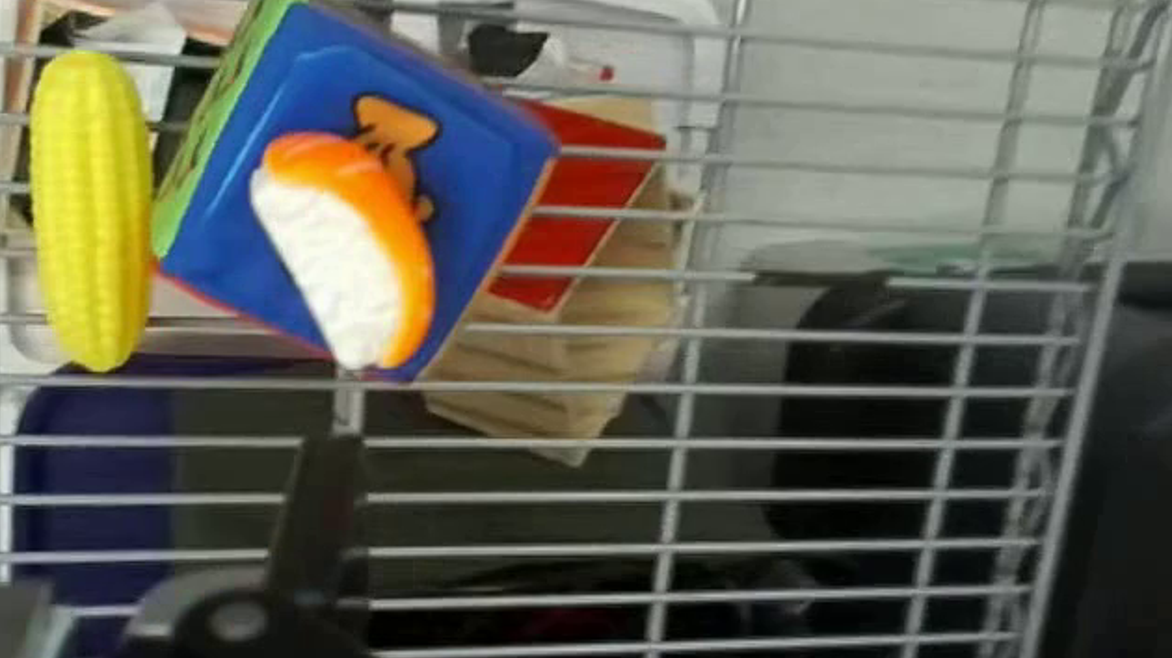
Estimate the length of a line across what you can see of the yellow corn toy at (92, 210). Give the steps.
Real span ≈ 8.8 cm
Edges: (83, 52), (103, 371)
Apparent span = sqrt((103 - 83)^2 + (371 - 52)^2) = 320 px
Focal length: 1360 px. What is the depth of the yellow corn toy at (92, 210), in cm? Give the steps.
Depth = focal length * real span / apparent span = 1360 * 8.8 / 320 = 37.4 cm
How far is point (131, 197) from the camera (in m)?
0.37
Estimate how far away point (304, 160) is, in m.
0.30
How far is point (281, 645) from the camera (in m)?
0.11
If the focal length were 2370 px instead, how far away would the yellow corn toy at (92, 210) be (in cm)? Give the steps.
Depth = focal length * real span / apparent span = 2370 * 8.8 / 320 = 65.2 cm
